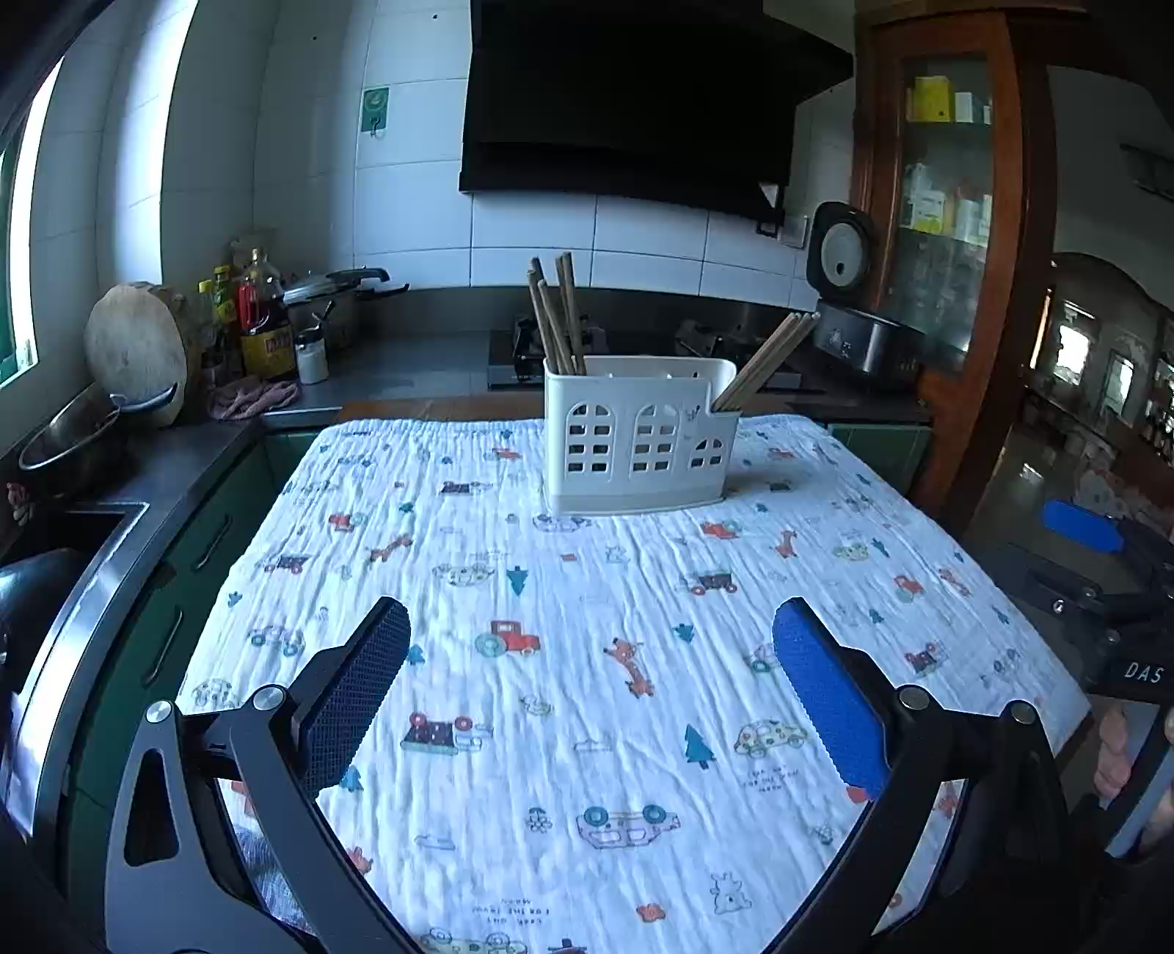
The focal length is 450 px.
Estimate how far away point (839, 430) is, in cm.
89.2
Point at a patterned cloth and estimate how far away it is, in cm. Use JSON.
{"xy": [593, 759], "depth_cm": 23.1}
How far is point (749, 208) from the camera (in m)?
1.07
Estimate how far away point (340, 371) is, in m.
0.84
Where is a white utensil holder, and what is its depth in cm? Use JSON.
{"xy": [633, 432], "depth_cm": 41.5}
